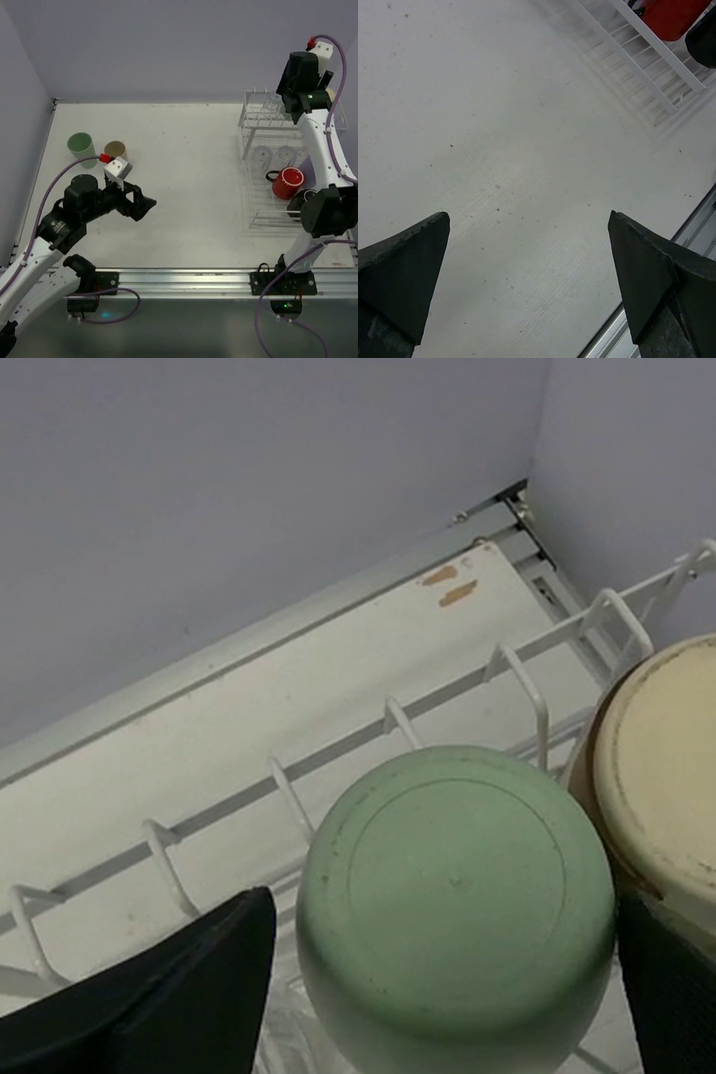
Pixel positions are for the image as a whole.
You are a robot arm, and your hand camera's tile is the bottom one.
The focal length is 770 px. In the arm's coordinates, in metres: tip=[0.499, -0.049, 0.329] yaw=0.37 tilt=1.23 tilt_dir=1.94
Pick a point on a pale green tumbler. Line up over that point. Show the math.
Pale green tumbler: at (458, 901)
Spot straight below the gripper: (440, 888)
Offset right in the picture ≈ 0.003 m
Offset up in the picture ≈ -0.006 m
Picture right, in the arm's axes = (cos(yaw), sin(yaw)) = (cos(0.37), sin(0.37)) = (0.932, 0.362)
Picture up, in the arm's axes = (-sin(yaw), cos(yaw)) = (-0.362, 0.932)
Move = offset right × picture right + offset up × picture up = 0.003 × (0.932, 0.362) + (-0.006) × (-0.362, 0.932) = (0.005, -0.005) m
Goal = tip + move = (0.499, -0.049) + (0.005, -0.005) = (0.504, -0.054) m
Distance to move = √(0.005² + (-0.005)²) = 0.007 m
Lined up to begin with (within 0.02 m)? 0.007 < 0.02, so yes
